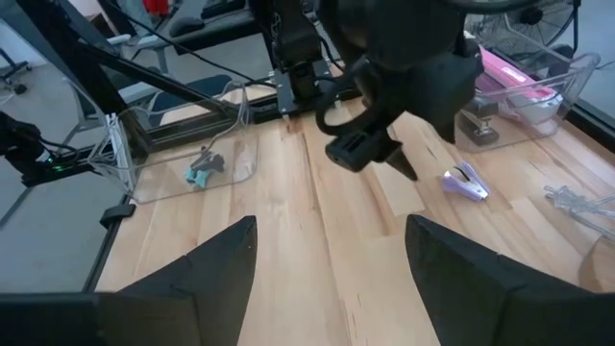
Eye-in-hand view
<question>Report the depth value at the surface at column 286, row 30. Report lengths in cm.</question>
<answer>52.0 cm</answer>
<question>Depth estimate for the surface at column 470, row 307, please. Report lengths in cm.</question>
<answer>7.1 cm</answer>
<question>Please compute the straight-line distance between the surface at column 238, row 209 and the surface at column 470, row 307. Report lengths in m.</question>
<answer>0.439 m</answer>
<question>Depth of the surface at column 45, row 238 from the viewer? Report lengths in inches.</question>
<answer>76.0 in</answer>
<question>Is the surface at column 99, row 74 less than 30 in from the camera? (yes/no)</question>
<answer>yes</answer>
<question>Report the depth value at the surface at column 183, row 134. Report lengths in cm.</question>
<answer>66.2 cm</answer>
